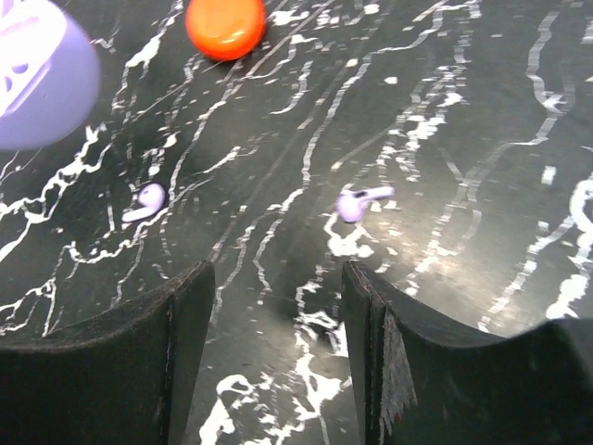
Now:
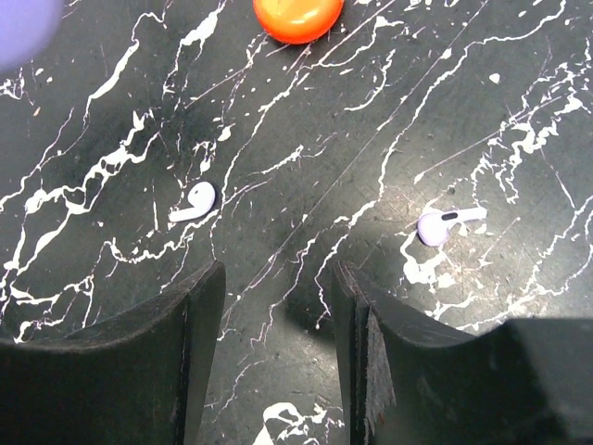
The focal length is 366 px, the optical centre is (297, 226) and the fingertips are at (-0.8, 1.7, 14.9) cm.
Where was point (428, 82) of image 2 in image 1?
[338, 87]
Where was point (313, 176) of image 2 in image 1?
[249, 172]
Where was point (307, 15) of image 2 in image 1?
[234, 34]
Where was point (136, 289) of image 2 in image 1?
[96, 287]
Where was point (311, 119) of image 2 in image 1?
[244, 123]
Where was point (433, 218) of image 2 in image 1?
[347, 198]
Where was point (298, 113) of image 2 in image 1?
[233, 119]
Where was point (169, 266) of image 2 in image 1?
[125, 262]
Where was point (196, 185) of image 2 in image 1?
[147, 188]
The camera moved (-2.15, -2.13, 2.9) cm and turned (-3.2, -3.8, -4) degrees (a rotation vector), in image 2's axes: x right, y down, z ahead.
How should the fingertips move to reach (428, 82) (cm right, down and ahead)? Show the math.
Same point in image 1: (338, 87)
Lens distortion: small
With the camera's turn undone = (338, 87) rotated by (3.2, 3.8, 4) degrees = (375, 66)
Parallax in x = 375 - 428 = -53 px
Pixels from centre = 375 - 297 = 78 px
Depth = (focal length * move right - pixels from centre * move ahead) / parallax = (366 * (-2.15) - 78 * 2.9) / (-53) = (-786.9 - 226.2) / (-53) = -1013.1 / (-53) = 19.1 cm
Right of the camera = (x - centre x) * depth / focal length = (428 - 297) * 19.1 / 366 = 6.8 cm
Down from the camera = (y - centre y) * depth / focal length = (82 - 226) * 19.1 / 366 = -7.5 cm
From the fingertips = (right, down, depth) - fingertips = (6.8, -7.5, 19.1) - (-0.8, 1.7, 14.9) = (7.6, -9.2, 4.2) cm
Between the fingers? no
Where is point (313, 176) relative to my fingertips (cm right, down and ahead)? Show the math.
Same point in image 1: (249, 172)
Lens distortion: small
With the camera's turn undone = (249, 172) rotated by (3.2, 3.8, 4) degrees = (278, 149)
Parallax in x = 278 - 313 = -35 px
Pixels from centre = 278 - 297 = -19 px
Depth = (focal length * move right - pixels from centre * move ahead) / parallax = (366 * (-2.15) - (-19) * 2.9) / (-35) = (-786.9 - (-55.1)) / (-35) = -731.8 / (-35) = 20.9 cm
Right of the camera = (x - centre x) * depth / focal length = (313 - 297) * 20.9 / 366 = 0.9 cm
Down from the camera = (y - centre y) * depth / focal length = (176 - 226) * 20.9 / 366 = -2.9 cm
From the fingertips = (right, down, depth) - fingertips = (0.9, -2.9, 20.9) - (-0.8, 1.7, 14.9) = (1.7, -4.6, 6.0) cm
Between the fingers? no
